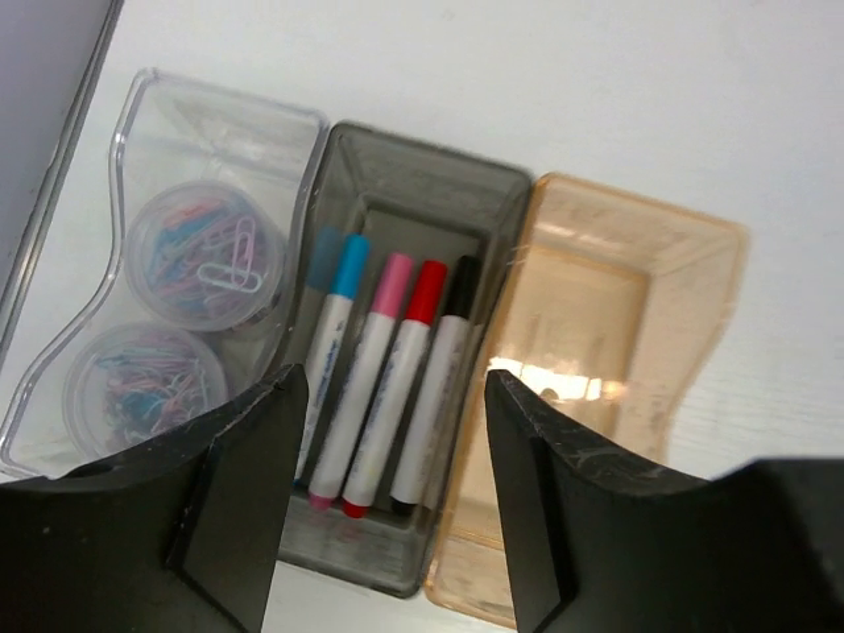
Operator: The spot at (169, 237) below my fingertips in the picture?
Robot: no
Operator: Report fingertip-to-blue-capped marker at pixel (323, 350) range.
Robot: 96 millimetres
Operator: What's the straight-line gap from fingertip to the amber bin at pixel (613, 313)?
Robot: 147 millimetres
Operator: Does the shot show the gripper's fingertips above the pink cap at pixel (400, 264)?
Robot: no
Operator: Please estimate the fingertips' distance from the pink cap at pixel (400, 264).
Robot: 105 millimetres
